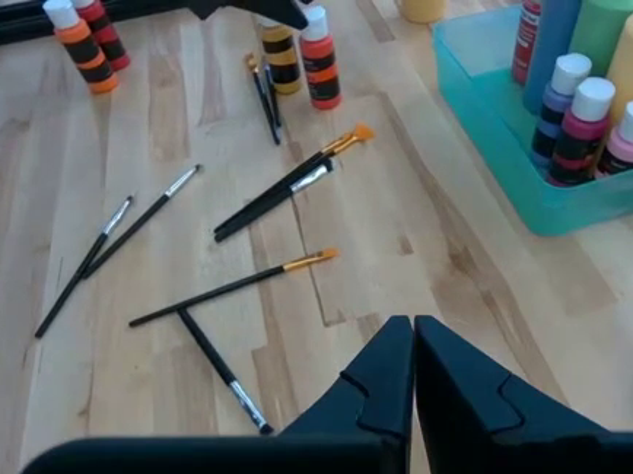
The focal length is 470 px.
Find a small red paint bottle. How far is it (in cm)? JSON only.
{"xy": [585, 123], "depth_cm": 35.8}
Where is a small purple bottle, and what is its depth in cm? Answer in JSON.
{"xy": [572, 66], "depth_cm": 36.7}
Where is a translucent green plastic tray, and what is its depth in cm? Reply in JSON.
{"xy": [474, 38], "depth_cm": 49.2}
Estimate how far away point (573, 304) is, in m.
0.356
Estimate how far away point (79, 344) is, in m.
0.363
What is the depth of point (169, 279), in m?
0.394
